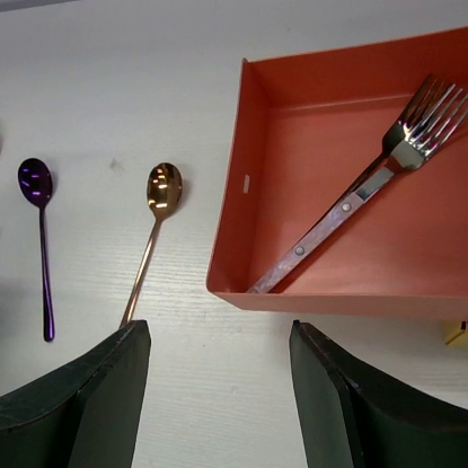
If you covered the half of the photo that does show the purple spoon at 34,175, which half would stay visible, right or left?
Answer:
Right.
Which side of centre, left or right, is the only one the purple spoon at 34,175 is absent from?
Answer:
Right.
